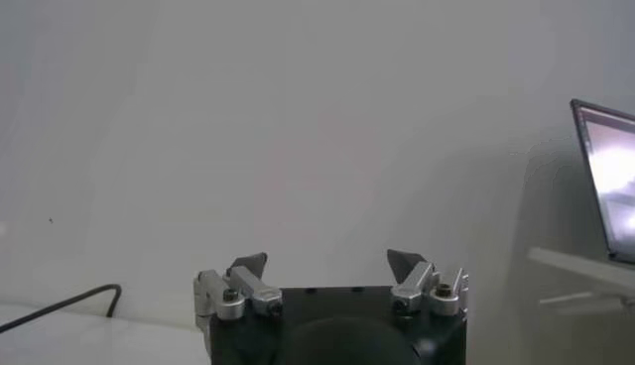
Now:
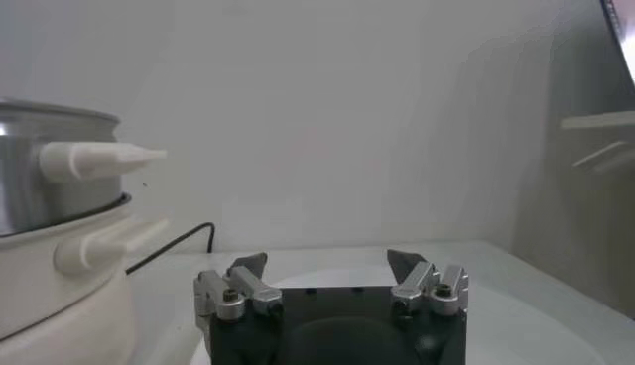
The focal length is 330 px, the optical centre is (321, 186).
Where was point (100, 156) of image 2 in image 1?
out of view
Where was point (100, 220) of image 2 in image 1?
out of view
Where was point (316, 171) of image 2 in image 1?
[257, 246]
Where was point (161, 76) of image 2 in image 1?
[104, 106]
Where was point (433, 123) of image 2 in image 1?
[396, 220]
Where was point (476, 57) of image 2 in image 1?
[452, 160]
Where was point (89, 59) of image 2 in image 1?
[23, 67]
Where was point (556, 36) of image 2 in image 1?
[533, 157]
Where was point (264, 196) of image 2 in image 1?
[191, 263]
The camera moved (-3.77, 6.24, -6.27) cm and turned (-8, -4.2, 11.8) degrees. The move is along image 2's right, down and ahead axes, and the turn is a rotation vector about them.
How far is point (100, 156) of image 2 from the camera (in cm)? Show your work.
Same point in image 1: out of view, so can't triangulate
Depth by eye ≈ 19.9 cm
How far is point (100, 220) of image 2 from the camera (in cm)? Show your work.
Same point in image 1: out of view, so can't triangulate
Depth by eye ≈ 23.2 cm
